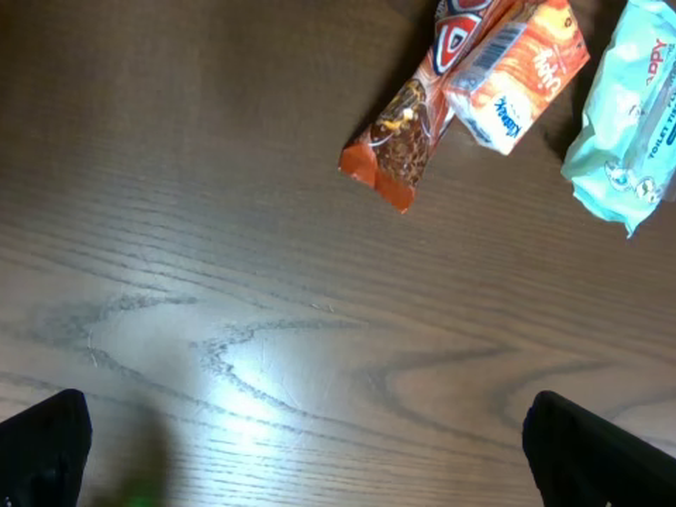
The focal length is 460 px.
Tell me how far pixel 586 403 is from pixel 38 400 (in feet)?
1.280

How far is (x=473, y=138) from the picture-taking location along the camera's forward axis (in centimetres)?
29.2

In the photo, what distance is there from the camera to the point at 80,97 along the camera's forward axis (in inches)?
9.34

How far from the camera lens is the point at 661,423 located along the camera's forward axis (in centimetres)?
38.5

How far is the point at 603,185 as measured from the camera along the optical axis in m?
0.273

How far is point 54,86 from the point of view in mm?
233

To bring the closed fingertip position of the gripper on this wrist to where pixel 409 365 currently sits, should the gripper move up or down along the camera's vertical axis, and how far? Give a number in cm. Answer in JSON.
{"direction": "down", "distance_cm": 4.4}

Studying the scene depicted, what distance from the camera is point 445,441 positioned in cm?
34.5

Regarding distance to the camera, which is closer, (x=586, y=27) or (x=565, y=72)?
(x=565, y=72)

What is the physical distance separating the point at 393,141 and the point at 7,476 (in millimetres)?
222

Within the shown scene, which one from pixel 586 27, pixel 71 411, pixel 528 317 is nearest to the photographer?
pixel 71 411

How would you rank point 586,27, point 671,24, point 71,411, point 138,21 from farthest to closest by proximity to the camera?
point 586,27 > point 671,24 > point 138,21 > point 71,411

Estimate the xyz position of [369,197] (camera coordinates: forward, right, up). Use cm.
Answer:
(28.7, 1.9, 3.5)

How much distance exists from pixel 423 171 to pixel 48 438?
22.8 centimetres

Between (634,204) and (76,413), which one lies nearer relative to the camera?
(76,413)

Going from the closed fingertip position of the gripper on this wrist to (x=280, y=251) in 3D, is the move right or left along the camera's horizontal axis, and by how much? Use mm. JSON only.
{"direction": "left", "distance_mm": 28}

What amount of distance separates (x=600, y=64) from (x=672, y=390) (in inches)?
10.66

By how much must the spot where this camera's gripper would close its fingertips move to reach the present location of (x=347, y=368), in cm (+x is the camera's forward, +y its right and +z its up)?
(21.8, 1.4, -4.4)

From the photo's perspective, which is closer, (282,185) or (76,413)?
(76,413)

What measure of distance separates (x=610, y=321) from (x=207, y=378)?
0.293m

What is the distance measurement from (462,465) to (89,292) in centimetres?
29.4

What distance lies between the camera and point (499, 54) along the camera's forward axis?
0.238m

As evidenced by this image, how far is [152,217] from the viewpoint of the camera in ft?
0.855

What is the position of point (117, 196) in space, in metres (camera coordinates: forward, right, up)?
(0.254, -0.127, 0.033)

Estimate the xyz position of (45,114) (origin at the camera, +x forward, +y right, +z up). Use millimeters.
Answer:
(235, -158, 75)

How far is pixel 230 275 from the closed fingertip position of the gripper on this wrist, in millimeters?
195

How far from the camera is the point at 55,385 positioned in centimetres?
27.2
